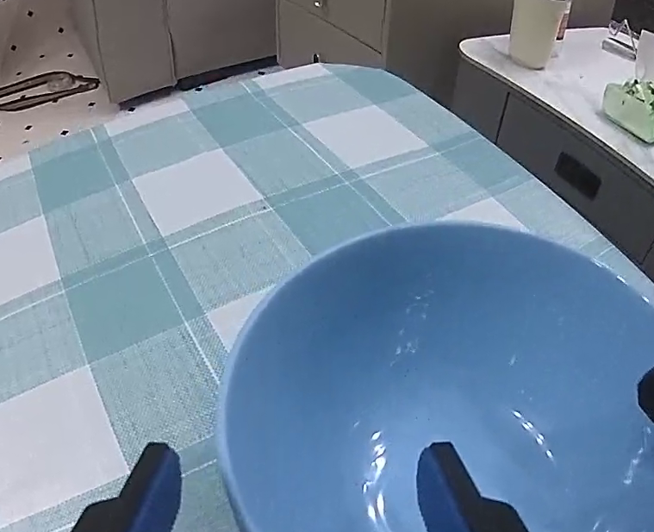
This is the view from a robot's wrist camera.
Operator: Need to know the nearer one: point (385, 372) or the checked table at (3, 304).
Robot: Point (385, 372).
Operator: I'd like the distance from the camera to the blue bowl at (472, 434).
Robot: Looks like 21.4 cm.
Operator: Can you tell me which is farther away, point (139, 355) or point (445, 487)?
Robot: Point (139, 355) lies farther out.
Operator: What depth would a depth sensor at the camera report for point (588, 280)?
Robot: Somewhere near 19.8 cm.
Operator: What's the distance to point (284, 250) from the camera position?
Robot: About 33.9 cm.
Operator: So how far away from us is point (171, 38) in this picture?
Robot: Approximately 125.9 cm.
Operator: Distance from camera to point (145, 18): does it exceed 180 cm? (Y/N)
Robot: N
